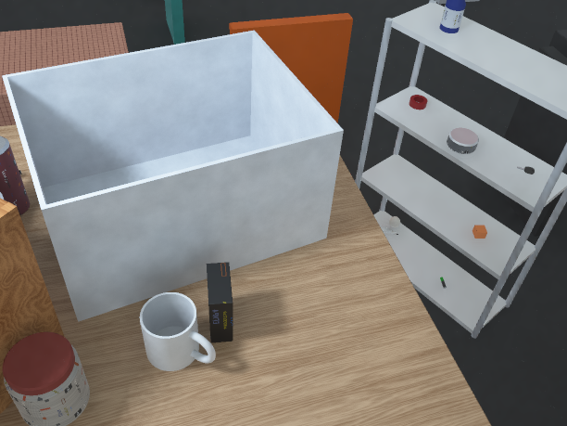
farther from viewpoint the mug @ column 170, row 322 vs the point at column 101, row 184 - the point at column 101, row 184
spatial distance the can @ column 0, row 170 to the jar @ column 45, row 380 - 376 mm
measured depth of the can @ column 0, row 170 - 887 mm
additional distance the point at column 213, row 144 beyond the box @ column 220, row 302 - 363 mm
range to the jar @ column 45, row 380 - 656 mm
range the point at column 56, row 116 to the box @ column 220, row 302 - 423 mm
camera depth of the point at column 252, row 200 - 824 mm
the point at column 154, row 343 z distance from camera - 740 mm
